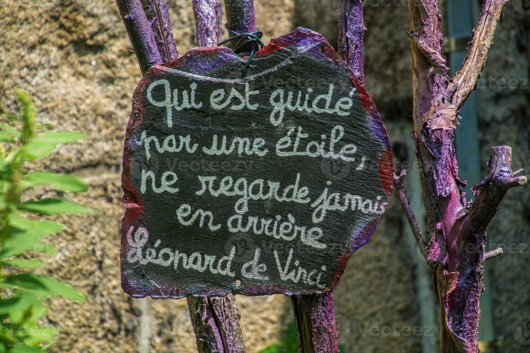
Would the thin twig at (409, 213) be more than 60 inches from the camera in this shot?
=> no
For the surface at (153, 9) and the green leaf at (53, 206), how much farther from the camera is the first? (Unit: inches)
=> 4.7 inches
Camera distance of the slate sign at (250, 172)? (Unit: inches)
=> 23.1 inches
